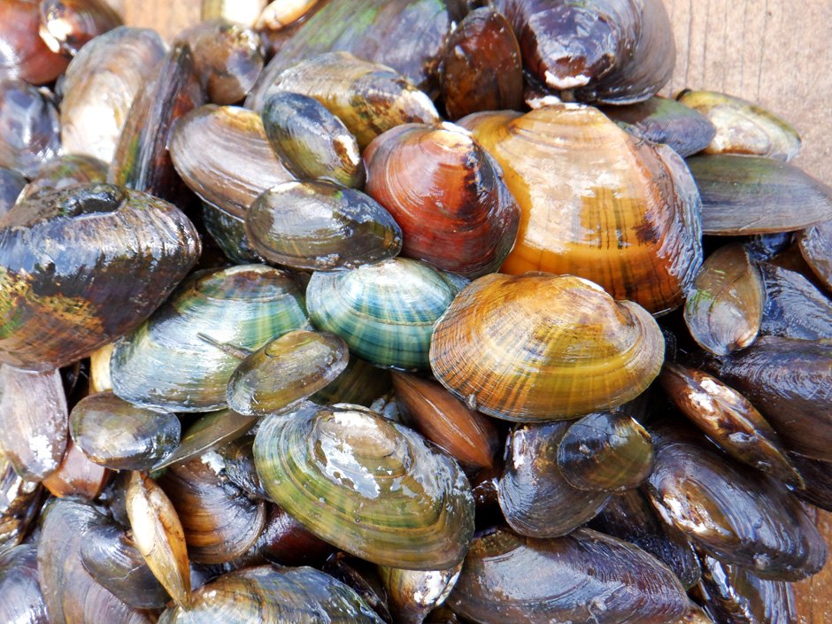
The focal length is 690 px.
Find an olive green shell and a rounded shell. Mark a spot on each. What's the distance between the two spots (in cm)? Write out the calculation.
Olive green shell: pixel (367, 485), depth ~ 23.1 cm
Rounded shell: pixel (543, 348), depth ~ 22.9 cm
Difference in the image plane ~ 7.4 cm
Depth difference = 23.1 - 22.9 = 0.2 cm
Distance = sqrt(difference in the image plane**2 + depth difference**2) = sqrt(7.4**2 + 0.2**2) = 7.4 cm
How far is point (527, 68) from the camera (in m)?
0.288
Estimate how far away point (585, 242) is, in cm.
25.1
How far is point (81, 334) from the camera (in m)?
0.253
